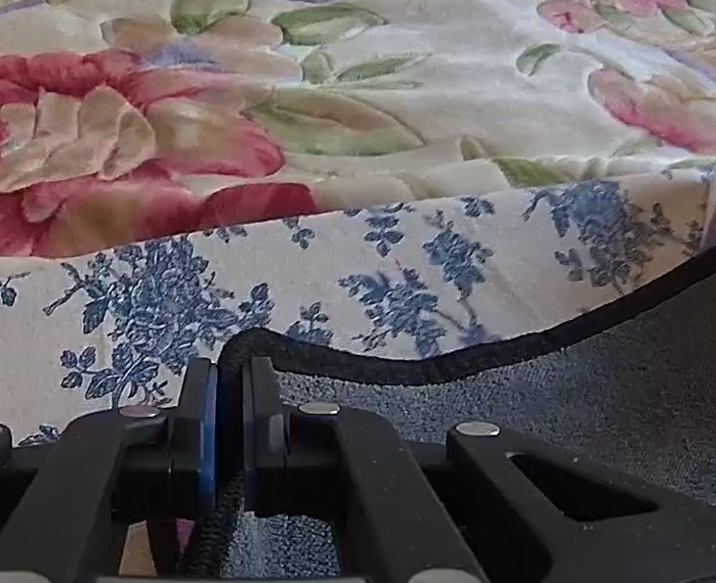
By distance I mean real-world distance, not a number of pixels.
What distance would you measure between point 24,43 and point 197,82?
16.2 centimetres

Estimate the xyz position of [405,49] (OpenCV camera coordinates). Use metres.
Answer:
(0.043, -0.194, 0.570)

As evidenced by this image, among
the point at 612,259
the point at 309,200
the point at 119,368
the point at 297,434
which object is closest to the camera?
the point at 297,434

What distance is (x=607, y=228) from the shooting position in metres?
0.36

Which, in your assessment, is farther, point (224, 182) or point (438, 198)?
point (224, 182)

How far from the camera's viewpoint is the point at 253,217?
36.0 cm

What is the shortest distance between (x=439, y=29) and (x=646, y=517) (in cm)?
57.6

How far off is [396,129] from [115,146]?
0.18m

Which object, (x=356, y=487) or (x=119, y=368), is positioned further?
(x=119, y=368)

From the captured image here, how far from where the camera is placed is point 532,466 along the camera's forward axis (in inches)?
3.64

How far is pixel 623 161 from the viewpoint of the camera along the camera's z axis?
426 mm

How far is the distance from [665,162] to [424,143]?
0.526 feet

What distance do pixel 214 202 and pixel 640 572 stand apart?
0.33 metres

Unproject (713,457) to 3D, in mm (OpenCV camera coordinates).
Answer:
(105, 50, 191)

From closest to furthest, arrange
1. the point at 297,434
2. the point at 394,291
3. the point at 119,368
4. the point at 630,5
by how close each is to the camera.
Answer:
the point at 297,434, the point at 119,368, the point at 394,291, the point at 630,5

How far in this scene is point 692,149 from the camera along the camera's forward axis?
0.48 meters

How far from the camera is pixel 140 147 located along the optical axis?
0.43 meters

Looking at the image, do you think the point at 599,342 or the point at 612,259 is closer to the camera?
the point at 599,342

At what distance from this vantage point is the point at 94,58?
0.51 m

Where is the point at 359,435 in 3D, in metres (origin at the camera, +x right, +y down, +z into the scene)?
(0.001, 0.020, 0.099)

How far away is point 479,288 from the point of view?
12.48 inches

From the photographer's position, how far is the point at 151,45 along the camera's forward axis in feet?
1.75

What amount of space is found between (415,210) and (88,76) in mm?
289
